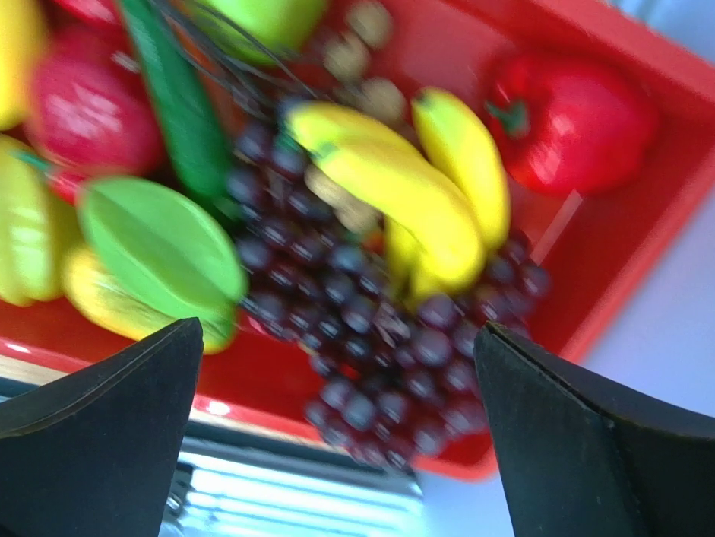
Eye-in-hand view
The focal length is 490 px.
The estimated depth of the red tray at pixel [601, 236] from the camera is 311 millimeters.
The true width of the red pepper at pixel [574, 119] is 93 millimeters.
From the image, the width of the red apple at pixel [90, 126] is estimated at 59 millimeters.
